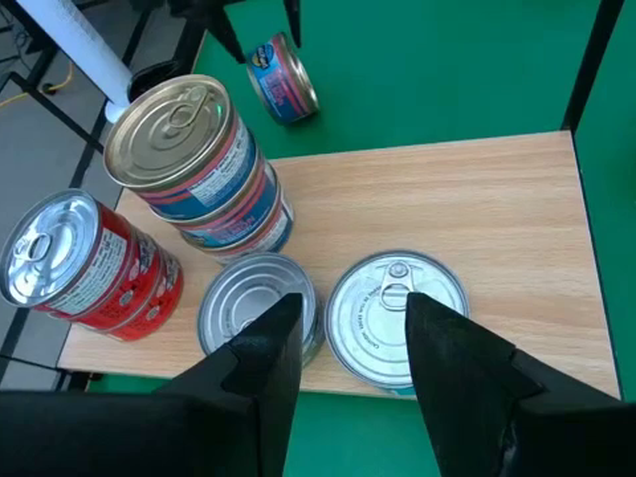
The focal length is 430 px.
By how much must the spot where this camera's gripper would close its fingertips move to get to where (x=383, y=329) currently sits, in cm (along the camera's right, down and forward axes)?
(3.0, 3.4, 14.8)

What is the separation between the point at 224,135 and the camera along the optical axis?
24.5 cm

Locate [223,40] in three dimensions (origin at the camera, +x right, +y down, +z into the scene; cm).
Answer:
(-8.6, -18.1, 39.0)

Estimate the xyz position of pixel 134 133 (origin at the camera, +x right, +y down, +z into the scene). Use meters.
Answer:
(-0.113, -0.065, 0.263)

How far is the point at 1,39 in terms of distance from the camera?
287.5 centimetres

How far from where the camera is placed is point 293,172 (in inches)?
14.75

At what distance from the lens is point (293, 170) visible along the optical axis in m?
0.377

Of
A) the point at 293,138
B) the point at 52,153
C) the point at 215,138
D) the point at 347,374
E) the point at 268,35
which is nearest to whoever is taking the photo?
the point at 215,138

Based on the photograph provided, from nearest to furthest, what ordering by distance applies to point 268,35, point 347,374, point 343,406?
point 347,374 < point 343,406 < point 268,35

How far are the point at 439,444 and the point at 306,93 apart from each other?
0.385 meters

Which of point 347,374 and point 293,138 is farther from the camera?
point 293,138

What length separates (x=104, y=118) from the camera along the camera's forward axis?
2.105 meters

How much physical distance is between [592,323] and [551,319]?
2.2 cm

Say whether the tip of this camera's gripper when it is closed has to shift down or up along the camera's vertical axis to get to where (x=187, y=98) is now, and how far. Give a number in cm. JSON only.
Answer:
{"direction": "up", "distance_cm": 10.7}

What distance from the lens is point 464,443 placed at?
0.073 metres

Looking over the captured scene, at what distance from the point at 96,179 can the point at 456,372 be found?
2.112 m

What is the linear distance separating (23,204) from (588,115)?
7.442 ft

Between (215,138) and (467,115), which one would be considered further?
(467,115)

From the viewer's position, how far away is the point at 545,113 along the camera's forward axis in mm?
382

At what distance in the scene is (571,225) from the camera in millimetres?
283

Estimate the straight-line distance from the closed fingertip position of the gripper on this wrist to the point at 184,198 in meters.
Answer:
0.171

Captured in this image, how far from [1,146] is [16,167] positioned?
255 mm

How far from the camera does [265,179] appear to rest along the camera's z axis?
0.957ft

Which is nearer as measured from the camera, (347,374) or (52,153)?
(347,374)

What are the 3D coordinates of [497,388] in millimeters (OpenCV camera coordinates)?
(26, 22, 63)

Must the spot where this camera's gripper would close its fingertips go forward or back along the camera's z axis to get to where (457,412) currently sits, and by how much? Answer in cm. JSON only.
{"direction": "back", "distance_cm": 3.4}

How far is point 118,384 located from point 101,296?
0.126 metres
